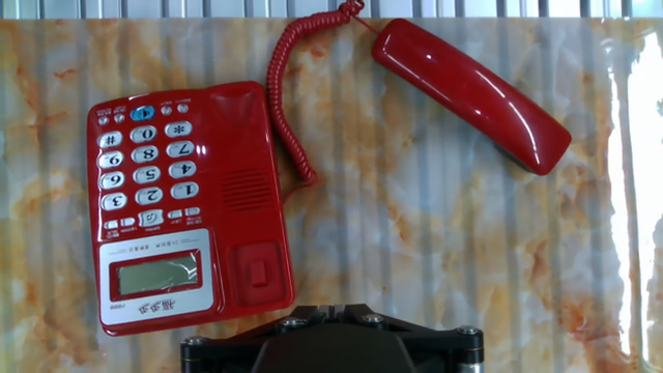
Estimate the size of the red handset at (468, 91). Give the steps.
True size ~ 19.4 cm
Endpoints: (383, 30), (561, 157)
Apparent size = sqrt((561 - 383)**2 + (157 - 30)**2) = 219 px
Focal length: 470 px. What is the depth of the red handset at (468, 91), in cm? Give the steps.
Distance = focal length * true size / apparent size = 470 * 19.4 / 219 = 41.6 cm
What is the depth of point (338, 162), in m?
0.45
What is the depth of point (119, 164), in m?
0.41
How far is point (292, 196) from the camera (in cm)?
44.7
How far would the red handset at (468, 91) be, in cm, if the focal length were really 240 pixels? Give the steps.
Distance = focal length * true size / apparent size = 240 * 19.4 / 219 = 21.3 cm
